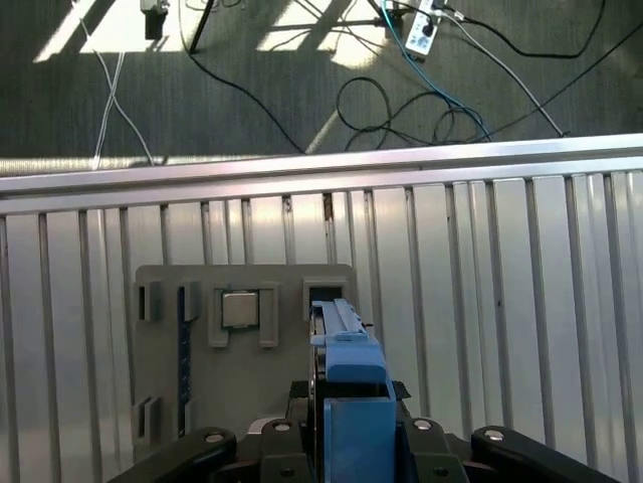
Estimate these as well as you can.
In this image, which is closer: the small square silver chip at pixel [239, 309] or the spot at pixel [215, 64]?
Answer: The small square silver chip at pixel [239, 309]
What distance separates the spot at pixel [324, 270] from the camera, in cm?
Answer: 38.0 cm
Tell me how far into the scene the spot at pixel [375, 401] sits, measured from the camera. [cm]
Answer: 12.0 cm
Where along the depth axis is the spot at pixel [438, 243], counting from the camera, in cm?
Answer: 39.1 cm
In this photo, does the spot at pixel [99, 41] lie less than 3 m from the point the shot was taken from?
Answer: Yes
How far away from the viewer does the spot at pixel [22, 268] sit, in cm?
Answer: 38.5 cm
